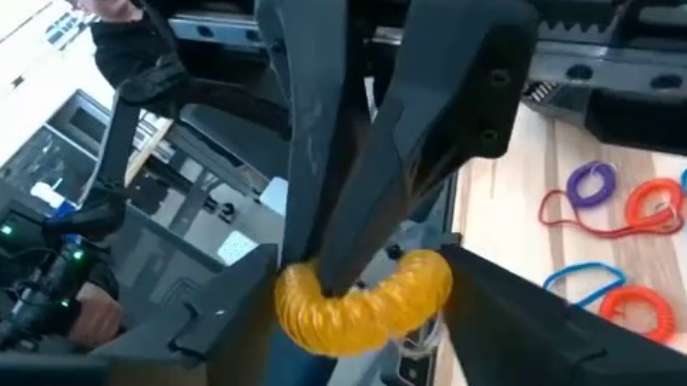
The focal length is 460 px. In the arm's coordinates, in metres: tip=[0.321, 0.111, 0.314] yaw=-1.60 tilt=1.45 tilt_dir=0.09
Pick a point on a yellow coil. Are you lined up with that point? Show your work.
Yellow coil: pixel (338, 328)
Spot straight below the gripper: (360, 261)
Error right in the picture ≈ -0.001 m
Error up in the picture ≈ -0.024 m
Picture right, in the arm's axes = (cos(yaw), sin(yaw)) = (cos(-1.60), sin(-1.60)) = (-0.029, -1.000)
Picture up, in the arm's axes = (-sin(yaw), cos(yaw)) = (1.000, -0.029)
Move = error right * picture right + error up * picture up = -0.001 * (-0.029, -1.000) + (-0.024) * (1.000, -0.029) = (-0.024, 0.002) m
Goal = tip + move = (0.321, 0.111) + (-0.024, 0.002) = (0.297, 0.113) m
Length of the move = sqrt((-0.024)^2 + 0.002^2) = 0.024 m
Lined up (within 0.02 m)? 0.024 >= 0.02, so no
